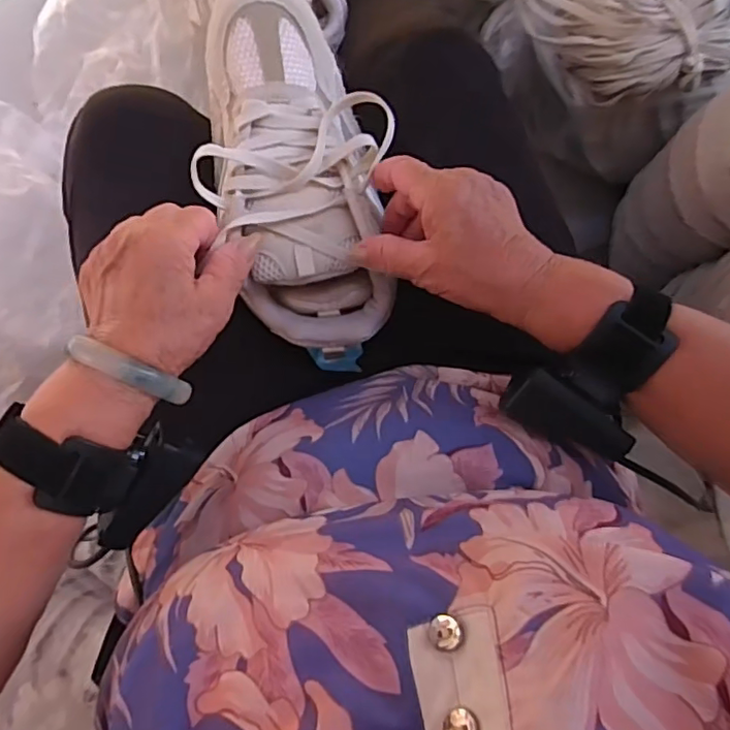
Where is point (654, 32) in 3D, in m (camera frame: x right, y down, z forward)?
(0.249, -0.285, 0.506)

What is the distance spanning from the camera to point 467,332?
1.831 ft

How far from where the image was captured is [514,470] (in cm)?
30.8

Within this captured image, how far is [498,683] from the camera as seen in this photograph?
18.2cm

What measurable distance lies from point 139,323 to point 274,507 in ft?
0.387

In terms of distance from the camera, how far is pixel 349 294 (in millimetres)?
402

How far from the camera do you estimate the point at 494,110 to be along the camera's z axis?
18.30 inches

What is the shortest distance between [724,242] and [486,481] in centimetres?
36.0

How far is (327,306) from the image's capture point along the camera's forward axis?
16.00 inches

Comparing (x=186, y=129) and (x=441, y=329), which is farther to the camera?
(x=441, y=329)

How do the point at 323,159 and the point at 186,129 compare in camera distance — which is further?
the point at 186,129

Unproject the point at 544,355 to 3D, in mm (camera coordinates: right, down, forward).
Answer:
(100, -5, 322)

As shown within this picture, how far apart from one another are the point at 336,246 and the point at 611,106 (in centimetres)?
36.4

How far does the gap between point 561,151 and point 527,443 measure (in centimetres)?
48.4

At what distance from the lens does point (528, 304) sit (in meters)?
0.306

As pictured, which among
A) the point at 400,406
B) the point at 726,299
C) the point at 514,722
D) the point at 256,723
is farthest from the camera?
the point at 726,299

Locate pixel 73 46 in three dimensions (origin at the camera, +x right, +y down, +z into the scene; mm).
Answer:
(-325, -354, 668)

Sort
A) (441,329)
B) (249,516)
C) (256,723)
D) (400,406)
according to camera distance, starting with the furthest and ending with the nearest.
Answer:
1. (441,329)
2. (400,406)
3. (249,516)
4. (256,723)

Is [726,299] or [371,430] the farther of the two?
[726,299]

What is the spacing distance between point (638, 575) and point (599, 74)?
49.2 centimetres

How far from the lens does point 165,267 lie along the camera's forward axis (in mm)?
299

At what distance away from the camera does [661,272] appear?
0.609 m

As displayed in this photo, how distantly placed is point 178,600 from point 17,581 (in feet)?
0.290
